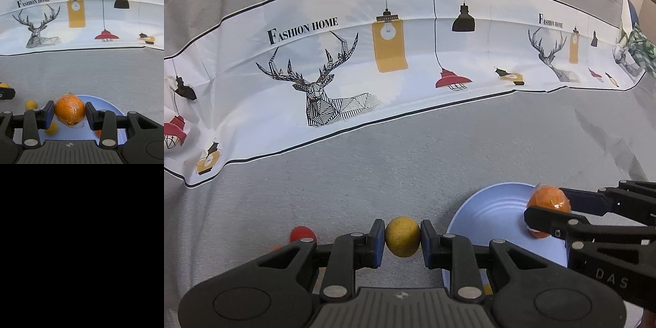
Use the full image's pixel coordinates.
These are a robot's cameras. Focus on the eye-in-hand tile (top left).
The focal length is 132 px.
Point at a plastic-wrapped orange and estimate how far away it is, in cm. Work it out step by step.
Location: (70, 109)
Opposite edges: (68, 127), (71, 93)
Apparent size = sqrt((71 - 68)^2 + (127 - 93)^2) = 34 px
Actual size: about 3.6 cm
Depth = focal length * actual size / apparent size = 132 * 3.6 / 34 = 14.0 cm
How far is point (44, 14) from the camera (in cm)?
45.5
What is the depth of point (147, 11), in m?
0.387
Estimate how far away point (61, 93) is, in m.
0.294
